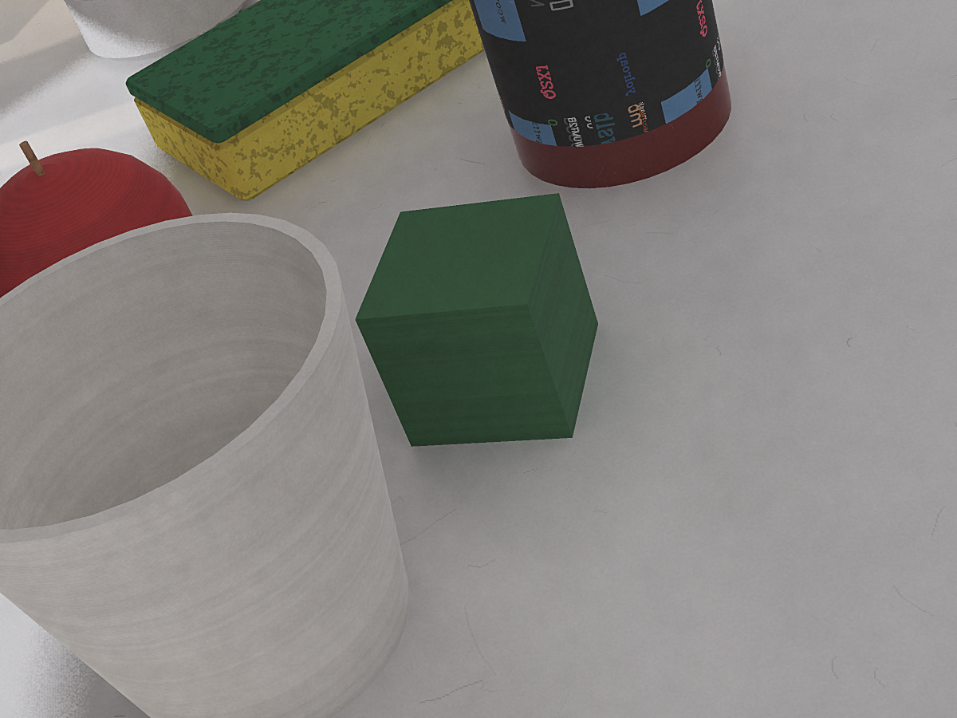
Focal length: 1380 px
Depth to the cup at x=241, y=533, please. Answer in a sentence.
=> Relative to the camera, the cup at x=241, y=533 sits at a depth of 0.24 m.
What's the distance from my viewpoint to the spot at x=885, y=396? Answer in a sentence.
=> In this image, the depth of the spot at x=885, y=396 is roughly 0.31 m.
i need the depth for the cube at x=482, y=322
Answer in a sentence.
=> In this image, the depth of the cube at x=482, y=322 is roughly 0.31 m.
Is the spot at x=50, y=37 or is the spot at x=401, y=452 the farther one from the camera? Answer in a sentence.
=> Comparing the spot at x=50, y=37 with the spot at x=401, y=452, the object at greater depth is the spot at x=50, y=37.
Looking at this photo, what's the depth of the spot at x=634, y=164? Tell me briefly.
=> The spot at x=634, y=164 sits 0.40 m from the camera.
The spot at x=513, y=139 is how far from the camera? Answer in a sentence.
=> From the lens, the spot at x=513, y=139 is about 0.43 m away.
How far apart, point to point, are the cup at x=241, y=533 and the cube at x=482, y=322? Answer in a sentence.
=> Taking depth into account, the cup at x=241, y=533 and the cube at x=482, y=322 are 0.09 m apart.
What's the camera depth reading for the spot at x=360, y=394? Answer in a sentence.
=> In this image, the depth of the spot at x=360, y=394 is roughly 0.27 m.
